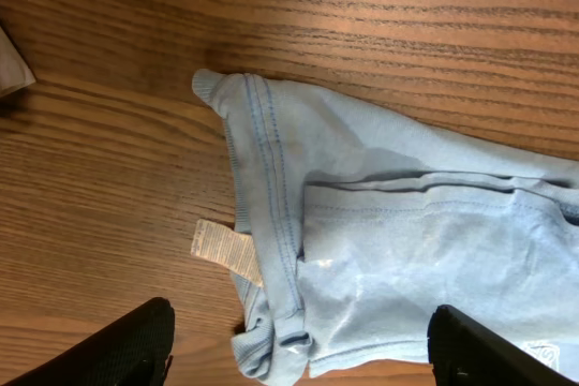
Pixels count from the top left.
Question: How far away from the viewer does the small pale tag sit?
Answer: 20.6 centimeters

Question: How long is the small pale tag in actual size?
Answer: 3.9 centimeters

